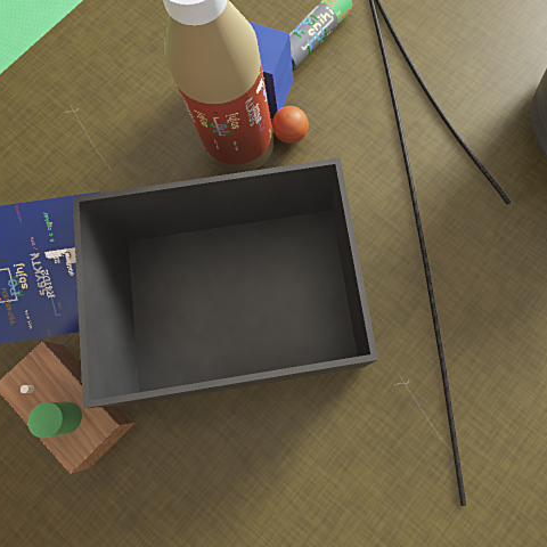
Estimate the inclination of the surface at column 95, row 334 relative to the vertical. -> 0 degrees
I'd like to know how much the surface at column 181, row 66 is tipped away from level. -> 68 degrees
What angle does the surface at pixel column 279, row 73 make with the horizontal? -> 89 degrees
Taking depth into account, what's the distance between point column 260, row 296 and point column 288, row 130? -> 0.119 m
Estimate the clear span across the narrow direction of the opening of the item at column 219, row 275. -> 0.110 m
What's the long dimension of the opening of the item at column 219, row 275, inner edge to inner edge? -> 0.146 m
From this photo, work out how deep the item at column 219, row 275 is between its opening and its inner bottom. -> 0.074 m
